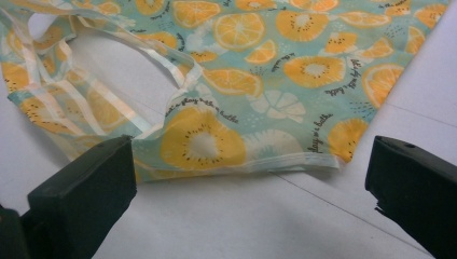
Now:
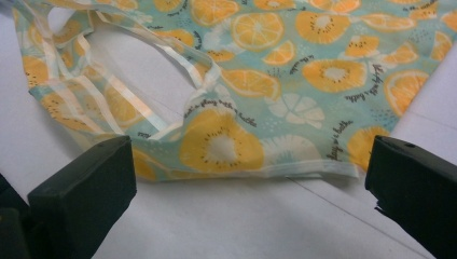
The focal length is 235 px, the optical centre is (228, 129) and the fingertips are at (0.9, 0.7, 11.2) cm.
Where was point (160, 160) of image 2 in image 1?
[142, 159]
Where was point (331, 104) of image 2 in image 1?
[311, 98]
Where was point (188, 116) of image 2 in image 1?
[168, 114]
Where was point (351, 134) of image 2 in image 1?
[331, 126]
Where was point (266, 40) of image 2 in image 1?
[248, 40]
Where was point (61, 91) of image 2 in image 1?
[42, 95]
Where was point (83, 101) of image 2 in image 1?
[64, 105]
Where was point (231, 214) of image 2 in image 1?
[216, 211]
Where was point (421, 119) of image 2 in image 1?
[399, 110]
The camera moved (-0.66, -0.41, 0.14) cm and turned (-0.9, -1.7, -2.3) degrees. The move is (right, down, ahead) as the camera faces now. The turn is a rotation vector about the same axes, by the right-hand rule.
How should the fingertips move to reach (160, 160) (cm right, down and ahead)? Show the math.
Same point in image 1: (142, 159)
Lens distortion: small
Corrected for the turn = (142, 159) rotated by (0.9, 1.7, 2.3) degrees = (149, 152)
Parallax in x = 149 - 160 = -11 px
Pixels from centre = 149 - 228 = -79 px
Depth = (focal length × move right - pixels from centre × move ahead) / parallax = (235 × (-0.66) - (-79) × 0.14) / (-11) = (-155.1 - (-11.06)) / (-11) = -144.04 / (-11) = 13.1 cm
Right of the camera = (x - centre x) × depth / focal length = (160 - 228) × 13.1 / 235 = -3.8 cm
Down from the camera = (y - centre y) × depth / focal length = (160 - 129) × 13.1 / 235 = 1.7 cm
From the fingertips = (right, down, depth) - fingertips = (-3.8, 1.7, 13.1) - (0.9, 0.7, 11.2) = (-4.7, 1.0, 1.9) cm
If I closed now, would that point be between the fingertips? maybe
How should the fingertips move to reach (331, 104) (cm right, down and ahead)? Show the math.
Same point in image 1: (311, 98)
Lens distortion: small
Corrected for the turn = (311, 98) rotated by (0.9, 1.7, 2.3) degrees = (320, 97)
Parallax in x = 320 - 331 = -11 px
Pixels from centre = 320 - 228 = 92 px
Depth = (focal length × move right - pixels from centre × move ahead) / parallax = (235 × (-0.66) - 92 × 0.14) / (-11) = (-155.1 - 12.88) / (-11) = -167.98 / (-11) = 15.3 cm
Right of the camera = (x - centre x) × depth / focal length = (331 - 228) × 15.3 / 235 = 6.7 cm
Down from the camera = (y - centre y) × depth / focal length = (104 - 129) × 15.3 / 235 = -1.6 cm
From the fingertips = (right, down, depth) - fingertips = (6.7, -1.6, 15.3) - (0.9, 0.7, 11.2) = (5.8, -2.3, 4.1) cm
If I closed now, would that point be between the fingertips? no
